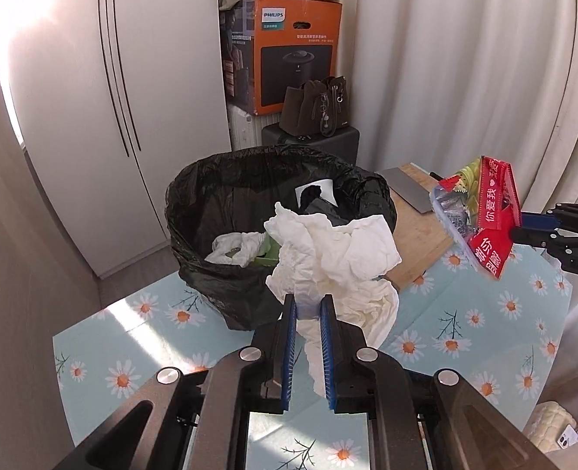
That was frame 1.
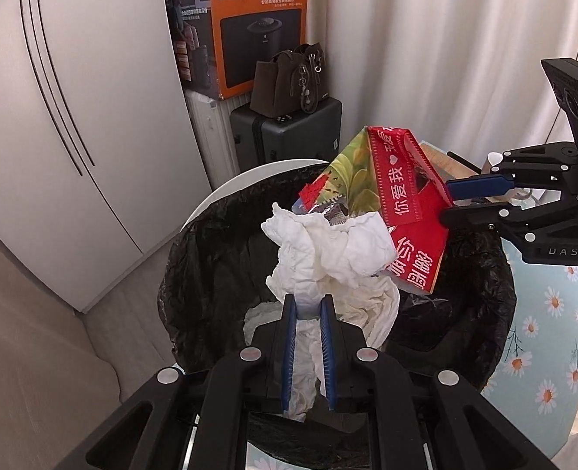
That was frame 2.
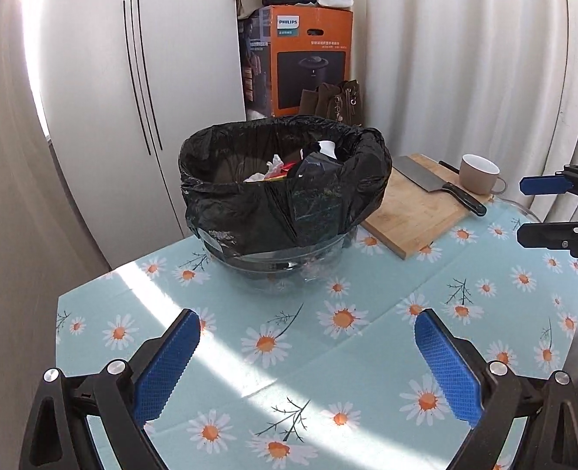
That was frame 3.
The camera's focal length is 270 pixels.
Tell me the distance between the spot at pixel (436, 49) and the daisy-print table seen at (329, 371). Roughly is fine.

1066 millimetres

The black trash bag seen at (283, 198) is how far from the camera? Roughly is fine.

242 millimetres

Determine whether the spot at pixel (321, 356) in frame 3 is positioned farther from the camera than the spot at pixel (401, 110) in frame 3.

No

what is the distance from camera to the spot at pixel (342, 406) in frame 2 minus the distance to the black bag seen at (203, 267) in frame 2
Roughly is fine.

-137 millimetres

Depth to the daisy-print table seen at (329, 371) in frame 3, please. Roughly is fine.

278 millimetres

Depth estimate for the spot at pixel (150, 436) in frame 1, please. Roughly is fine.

42 millimetres

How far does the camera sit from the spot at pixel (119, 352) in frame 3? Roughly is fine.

297 millimetres

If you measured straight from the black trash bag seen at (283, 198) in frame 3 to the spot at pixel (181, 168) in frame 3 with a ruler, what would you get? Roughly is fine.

132 millimetres

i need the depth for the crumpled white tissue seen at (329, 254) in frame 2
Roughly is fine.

126 millimetres

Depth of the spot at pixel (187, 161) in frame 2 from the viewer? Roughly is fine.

1185 millimetres

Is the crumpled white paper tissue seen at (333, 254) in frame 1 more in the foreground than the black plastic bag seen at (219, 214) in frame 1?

Yes

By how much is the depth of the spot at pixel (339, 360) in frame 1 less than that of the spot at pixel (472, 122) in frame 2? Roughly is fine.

586 millimetres

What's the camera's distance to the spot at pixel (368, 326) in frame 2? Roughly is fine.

137 millimetres

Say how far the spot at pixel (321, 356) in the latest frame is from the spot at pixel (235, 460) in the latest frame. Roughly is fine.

161 millimetres

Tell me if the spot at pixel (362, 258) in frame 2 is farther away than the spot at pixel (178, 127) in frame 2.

No

